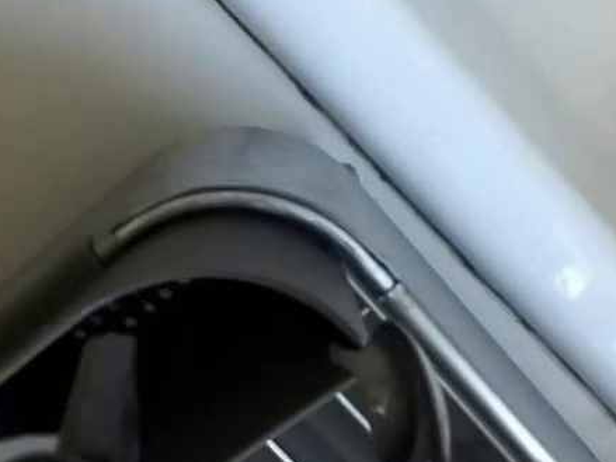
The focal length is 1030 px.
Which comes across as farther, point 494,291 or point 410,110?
point 494,291

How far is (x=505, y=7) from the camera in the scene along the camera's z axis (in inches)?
21.72

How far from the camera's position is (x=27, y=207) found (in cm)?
38.3

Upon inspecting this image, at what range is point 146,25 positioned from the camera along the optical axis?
0.361m

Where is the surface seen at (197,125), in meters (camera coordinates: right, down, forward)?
(-0.041, -0.038, 0.374)

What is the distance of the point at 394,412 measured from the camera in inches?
14.34

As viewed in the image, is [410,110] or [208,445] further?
[410,110]

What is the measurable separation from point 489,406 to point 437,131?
11.9cm

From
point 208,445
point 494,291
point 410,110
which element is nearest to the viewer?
point 208,445

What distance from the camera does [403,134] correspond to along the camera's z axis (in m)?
0.365

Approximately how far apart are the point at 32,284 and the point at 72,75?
12.3 cm

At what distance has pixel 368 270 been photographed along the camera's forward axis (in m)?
0.262

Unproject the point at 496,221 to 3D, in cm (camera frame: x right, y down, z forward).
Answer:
(6.7, -0.3, 37.7)

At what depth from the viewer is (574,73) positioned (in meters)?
0.572

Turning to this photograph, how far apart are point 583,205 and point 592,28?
210 mm

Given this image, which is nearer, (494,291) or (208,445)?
(208,445)

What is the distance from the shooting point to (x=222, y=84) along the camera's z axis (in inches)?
14.52

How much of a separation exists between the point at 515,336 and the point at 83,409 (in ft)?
0.957

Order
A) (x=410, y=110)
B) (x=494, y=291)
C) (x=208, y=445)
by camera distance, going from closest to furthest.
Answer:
(x=208, y=445) < (x=410, y=110) < (x=494, y=291)

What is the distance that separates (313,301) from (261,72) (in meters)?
0.157

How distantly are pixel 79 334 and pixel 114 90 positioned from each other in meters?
0.152

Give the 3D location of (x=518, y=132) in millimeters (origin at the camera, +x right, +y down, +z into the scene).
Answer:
(74, -35, 374)

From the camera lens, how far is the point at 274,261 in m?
0.234
